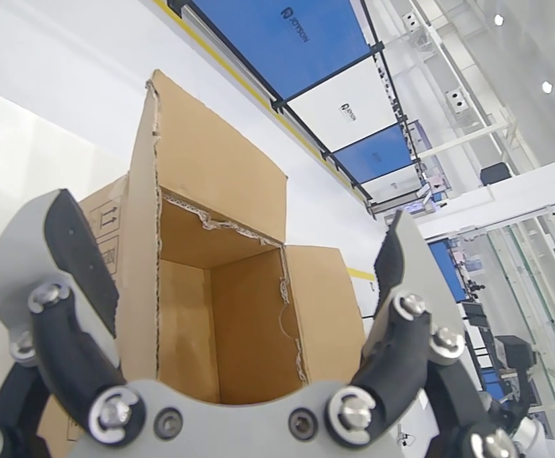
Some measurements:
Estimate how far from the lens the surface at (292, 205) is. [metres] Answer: 2.822 m
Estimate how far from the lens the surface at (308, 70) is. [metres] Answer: 2.871 m
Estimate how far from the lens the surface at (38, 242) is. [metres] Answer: 0.078 m
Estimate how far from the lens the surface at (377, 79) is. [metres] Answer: 3.122 m
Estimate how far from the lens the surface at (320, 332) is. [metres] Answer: 0.507 m
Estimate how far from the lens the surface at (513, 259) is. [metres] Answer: 6.362 m
